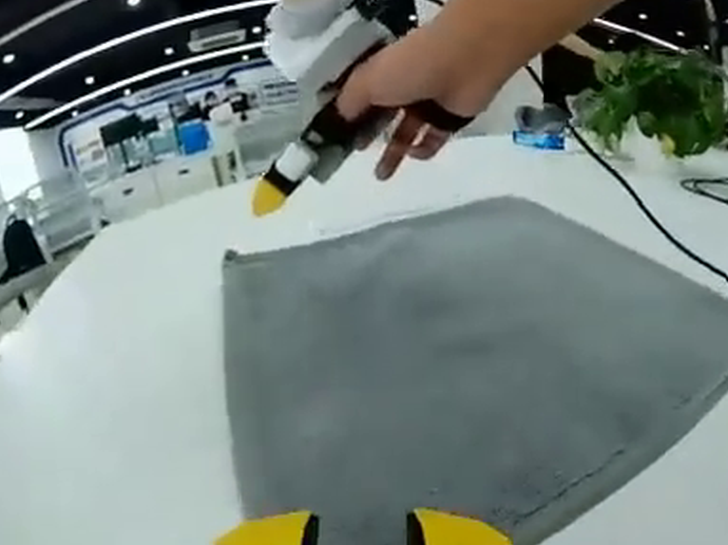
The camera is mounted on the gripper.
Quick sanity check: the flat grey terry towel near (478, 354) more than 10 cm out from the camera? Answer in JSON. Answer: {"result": true}
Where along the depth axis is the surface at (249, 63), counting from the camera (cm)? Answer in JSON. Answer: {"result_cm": 571.9}
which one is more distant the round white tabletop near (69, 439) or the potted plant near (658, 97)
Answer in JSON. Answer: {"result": "potted plant"}
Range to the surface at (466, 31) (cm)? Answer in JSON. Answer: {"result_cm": 18.2}
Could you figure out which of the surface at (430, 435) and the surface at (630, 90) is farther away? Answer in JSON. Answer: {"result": "surface at (630, 90)"}
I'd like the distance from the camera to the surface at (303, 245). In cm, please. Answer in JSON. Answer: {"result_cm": 46.4}
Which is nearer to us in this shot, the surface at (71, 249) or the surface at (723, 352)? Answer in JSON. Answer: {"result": "surface at (723, 352)"}
